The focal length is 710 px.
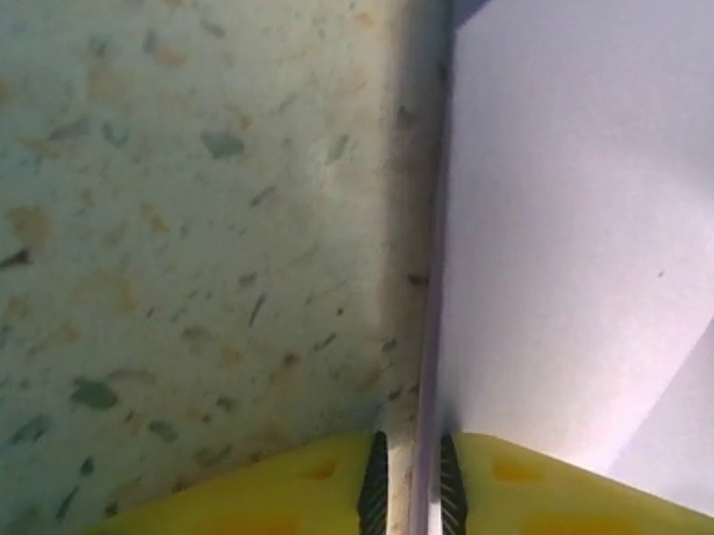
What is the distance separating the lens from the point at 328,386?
8.7 centimetres

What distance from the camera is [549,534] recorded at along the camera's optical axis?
0.230 feet

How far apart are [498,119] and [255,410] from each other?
43 millimetres

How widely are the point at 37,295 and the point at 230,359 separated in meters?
0.02

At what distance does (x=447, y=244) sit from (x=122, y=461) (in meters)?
0.04

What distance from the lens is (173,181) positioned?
0.213ft

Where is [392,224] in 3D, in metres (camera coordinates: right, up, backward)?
(0.004, 0.005, -0.082)

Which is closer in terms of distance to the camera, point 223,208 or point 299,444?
point 223,208

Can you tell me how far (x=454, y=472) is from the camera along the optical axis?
85 mm

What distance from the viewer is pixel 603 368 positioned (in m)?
0.11

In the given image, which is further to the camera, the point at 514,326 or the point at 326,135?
the point at 514,326

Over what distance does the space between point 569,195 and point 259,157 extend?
0.141 ft

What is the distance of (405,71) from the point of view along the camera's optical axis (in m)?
0.07

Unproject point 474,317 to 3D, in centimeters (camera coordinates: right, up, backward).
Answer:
(1.5, -0.6, -9.2)

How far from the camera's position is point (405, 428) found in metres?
0.10

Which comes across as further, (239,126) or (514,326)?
(514,326)

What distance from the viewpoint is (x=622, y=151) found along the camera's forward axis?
0.299ft

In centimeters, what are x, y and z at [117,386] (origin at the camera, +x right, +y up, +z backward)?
(-2.3, -1.1, -7.1)

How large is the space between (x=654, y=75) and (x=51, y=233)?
7.2 cm

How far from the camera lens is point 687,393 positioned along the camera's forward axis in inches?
5.30

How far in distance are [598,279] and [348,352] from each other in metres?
0.04
